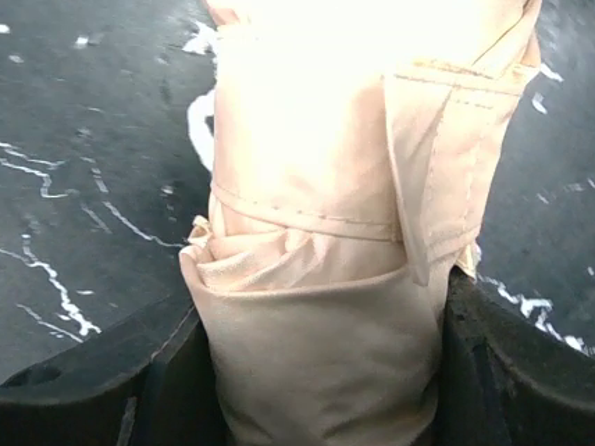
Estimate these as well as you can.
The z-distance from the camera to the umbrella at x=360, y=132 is 90 mm.
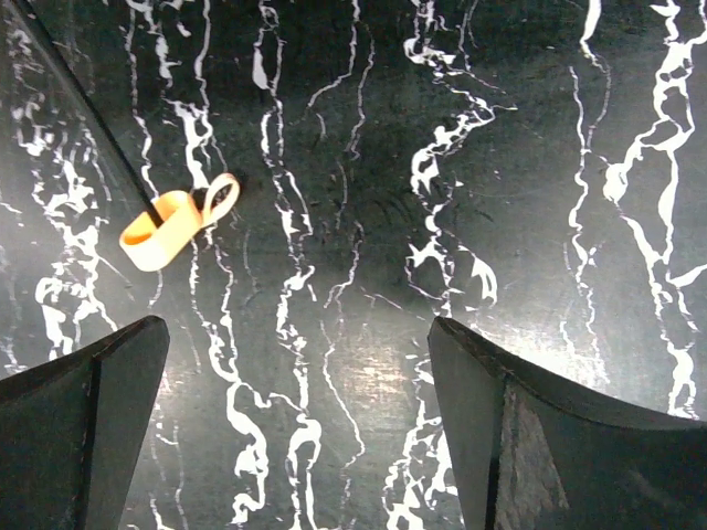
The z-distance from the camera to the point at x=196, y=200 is 321 mm.
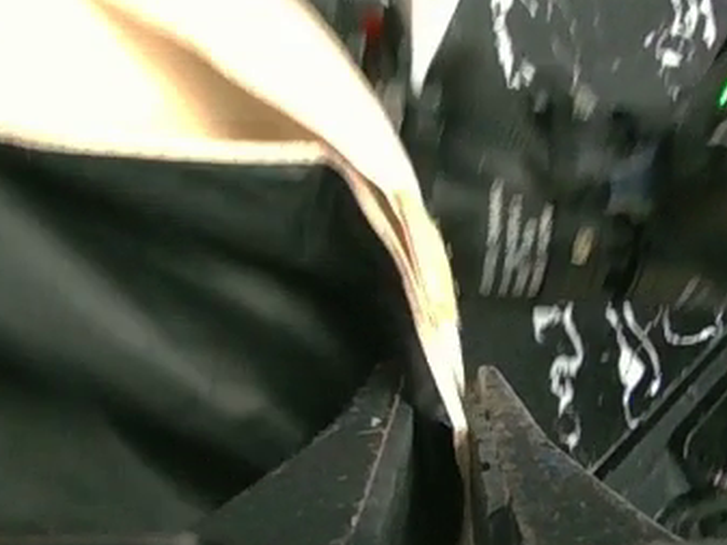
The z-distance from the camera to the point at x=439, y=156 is 223 mm.
